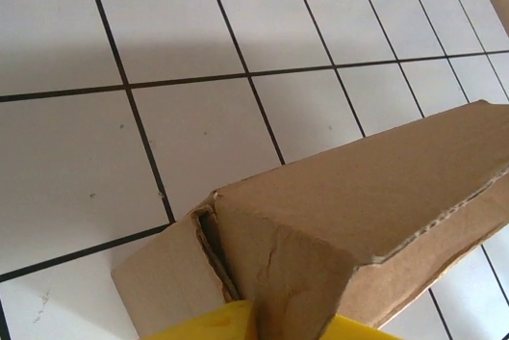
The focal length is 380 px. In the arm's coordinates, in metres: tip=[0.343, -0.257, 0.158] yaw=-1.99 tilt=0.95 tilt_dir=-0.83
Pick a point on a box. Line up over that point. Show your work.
Box: pixel (350, 228)
Spot straight below the gripper: (141, 327)
Error right in the image ~ -0.005 m (measured in the arm's xy plane; from this camera angle, the point appears right of the landing spot)
Error up in the image ~ 0.014 m
Image right, in the arm's axes = (cos(yaw), sin(yaw)) = (cos(-1.99), sin(-1.99)) = (-0.407, -0.913)
Image up, in the arm's axes = (-sin(yaw), cos(yaw)) = (0.913, -0.407)
Move = error right * image right + error up * image up = -0.005 * (-0.407, -0.913) + 0.014 * (0.913, -0.407) = (0.015, -0.001) m
New position = tip + move = (0.343, -0.257) + (0.015, -0.001) = (0.358, -0.258) m
Distance to move = sqrt(0.015**2 + (-0.001)**2) = 0.015 m
Already lined up (within 0.02 m)? 0.015 < 0.02, so yes
